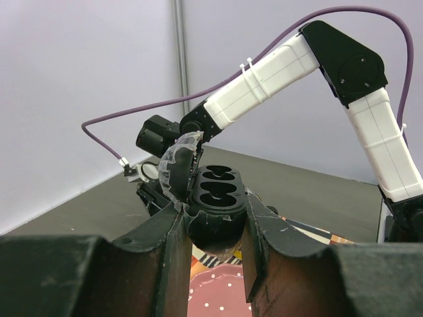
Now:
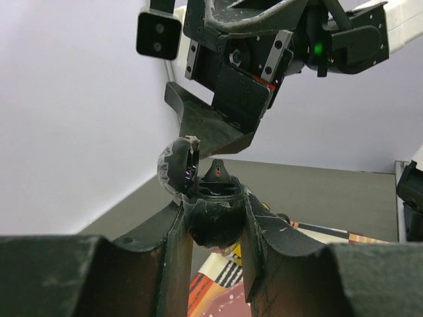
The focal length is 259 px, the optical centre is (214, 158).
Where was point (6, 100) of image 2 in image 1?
[18, 58]
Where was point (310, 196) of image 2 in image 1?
[300, 195]
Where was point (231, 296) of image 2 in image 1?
[213, 276]
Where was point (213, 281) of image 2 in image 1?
[198, 260]
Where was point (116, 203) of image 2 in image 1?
[111, 177]
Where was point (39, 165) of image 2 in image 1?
[42, 127]
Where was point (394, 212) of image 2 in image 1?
[376, 219]
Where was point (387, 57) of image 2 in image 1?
moved
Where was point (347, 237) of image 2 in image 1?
[330, 237]
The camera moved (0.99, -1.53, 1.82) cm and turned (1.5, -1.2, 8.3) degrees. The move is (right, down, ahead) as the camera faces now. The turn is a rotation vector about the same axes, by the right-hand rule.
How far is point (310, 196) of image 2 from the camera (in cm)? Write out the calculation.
In image 1: (300, 195)
Lens distortion: small
With the camera's turn undone = (300, 195) rotated by (-1.5, 1.2, -8.3) degrees = (311, 189)
Disparity in y = 189 - 196 = -7 px, too small to triangulate
Estimated depth ≈ 65.4 cm
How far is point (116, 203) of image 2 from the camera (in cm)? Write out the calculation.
In image 1: (111, 177)
Lens distortion: small
With the camera's turn undone = (111, 177) rotated by (-1.5, 1.2, -8.3) degrees = (121, 198)
Disparity in x = 121 - 116 = 5 px, too small to triangulate
Estimated depth ≈ 80.5 cm
